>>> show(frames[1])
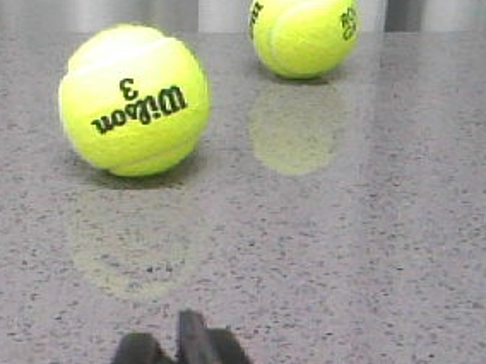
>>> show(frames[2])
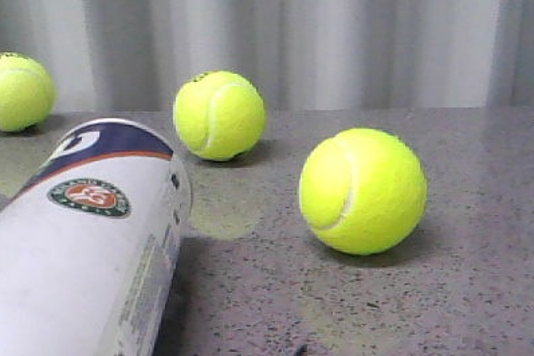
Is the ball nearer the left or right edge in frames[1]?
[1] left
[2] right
[1] left

